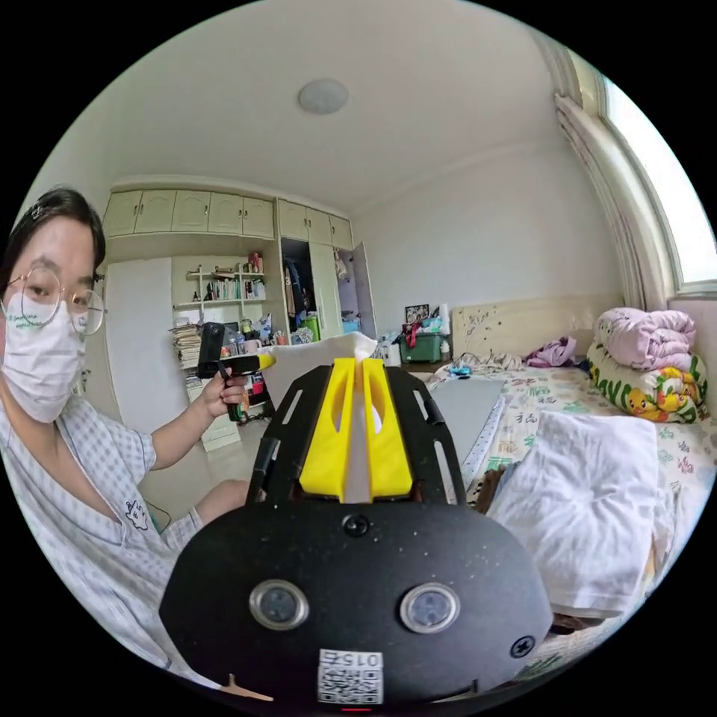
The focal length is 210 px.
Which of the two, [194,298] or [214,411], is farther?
[194,298]

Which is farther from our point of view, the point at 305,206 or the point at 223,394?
the point at 305,206

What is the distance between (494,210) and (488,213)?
85mm

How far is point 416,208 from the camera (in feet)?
7.93

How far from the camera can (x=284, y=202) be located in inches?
94.69

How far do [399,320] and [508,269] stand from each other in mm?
1599

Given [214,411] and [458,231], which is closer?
[214,411]

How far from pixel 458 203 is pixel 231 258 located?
124.78 inches

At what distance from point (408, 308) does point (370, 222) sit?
63.36 inches

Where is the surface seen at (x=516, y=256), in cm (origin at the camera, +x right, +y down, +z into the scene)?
(178.0, -121.3, 175.2)

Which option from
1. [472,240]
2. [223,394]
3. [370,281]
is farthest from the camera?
[370,281]

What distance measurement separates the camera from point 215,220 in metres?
1.84

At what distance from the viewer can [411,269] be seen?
2682 millimetres

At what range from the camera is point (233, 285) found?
246.4 cm

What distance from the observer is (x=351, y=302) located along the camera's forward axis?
133.53 inches

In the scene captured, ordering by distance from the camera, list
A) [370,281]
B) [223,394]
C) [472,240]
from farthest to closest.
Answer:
[370,281] → [472,240] → [223,394]

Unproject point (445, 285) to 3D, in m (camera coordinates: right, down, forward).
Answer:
(1.126, -1.011, 2.414)

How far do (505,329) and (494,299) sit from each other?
38.0 centimetres

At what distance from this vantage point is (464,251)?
2.15 metres

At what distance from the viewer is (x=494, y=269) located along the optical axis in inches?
77.34

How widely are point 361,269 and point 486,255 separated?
1891mm

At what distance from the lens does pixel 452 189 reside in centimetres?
201.3

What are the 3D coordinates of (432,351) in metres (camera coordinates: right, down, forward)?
(0.884, -0.169, 2.362)
